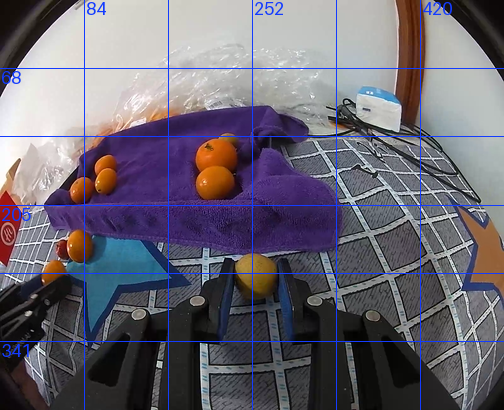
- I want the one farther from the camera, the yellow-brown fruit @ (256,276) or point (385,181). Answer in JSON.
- {"result": "point (385,181)"}
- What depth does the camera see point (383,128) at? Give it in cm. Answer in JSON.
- {"result_cm": 27.0}
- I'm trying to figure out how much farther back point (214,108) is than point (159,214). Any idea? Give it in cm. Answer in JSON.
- {"result_cm": 15.2}
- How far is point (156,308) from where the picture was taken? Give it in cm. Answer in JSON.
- {"result_cm": 11.3}
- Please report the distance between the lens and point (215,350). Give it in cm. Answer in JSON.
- {"result_cm": 9.2}
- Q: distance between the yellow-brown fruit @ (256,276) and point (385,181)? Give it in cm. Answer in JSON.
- {"result_cm": 16.6}
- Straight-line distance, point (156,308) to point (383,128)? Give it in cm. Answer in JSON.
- {"result_cm": 40.6}
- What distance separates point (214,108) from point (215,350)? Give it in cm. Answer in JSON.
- {"result_cm": 32.0}
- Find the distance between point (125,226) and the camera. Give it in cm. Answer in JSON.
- {"result_cm": 14.3}
